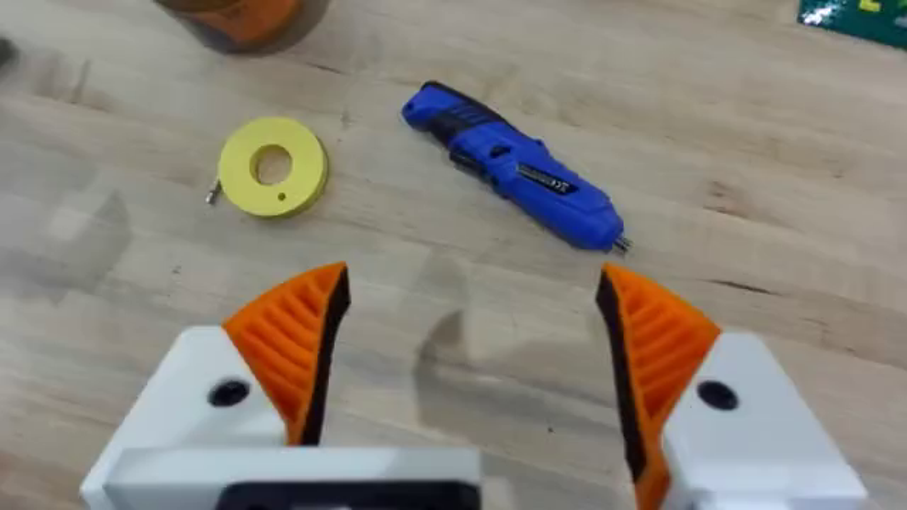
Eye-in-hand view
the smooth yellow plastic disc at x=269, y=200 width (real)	4 inches
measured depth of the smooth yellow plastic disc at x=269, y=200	17 inches
